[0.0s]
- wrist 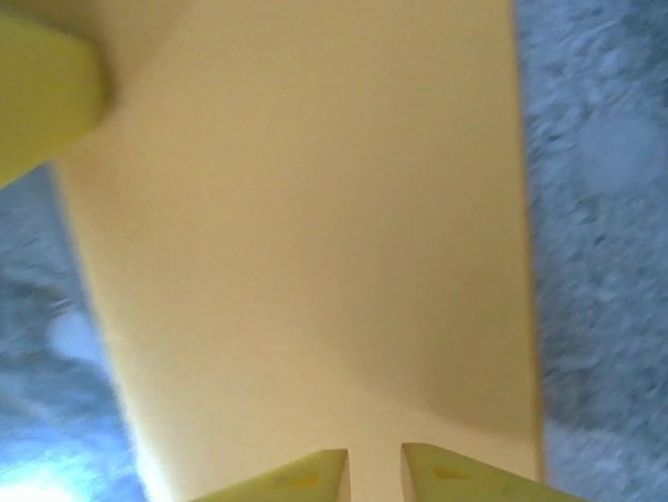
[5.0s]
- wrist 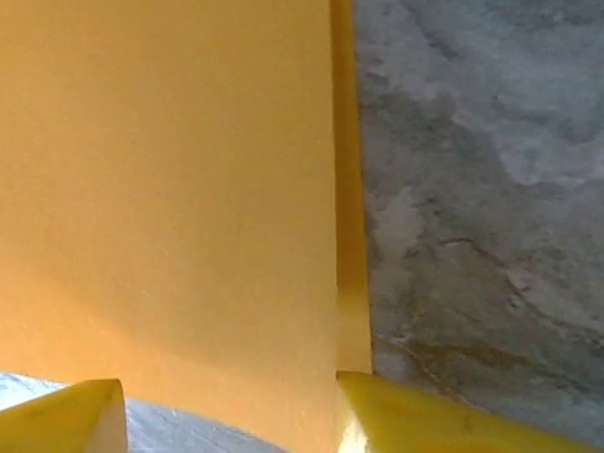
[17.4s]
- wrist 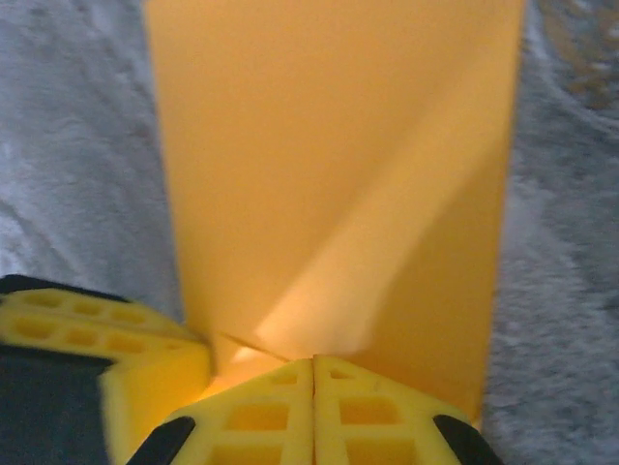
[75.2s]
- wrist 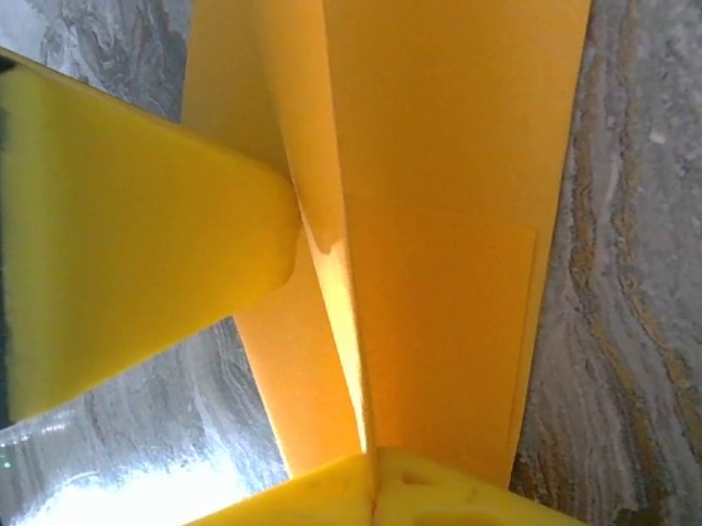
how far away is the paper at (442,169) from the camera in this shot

About 9.4cm

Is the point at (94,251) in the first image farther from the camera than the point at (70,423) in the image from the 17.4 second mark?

Yes

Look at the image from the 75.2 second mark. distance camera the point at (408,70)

About 9.6cm

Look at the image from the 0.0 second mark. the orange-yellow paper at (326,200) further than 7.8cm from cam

Yes

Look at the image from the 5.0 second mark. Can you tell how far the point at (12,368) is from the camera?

About 13.3cm

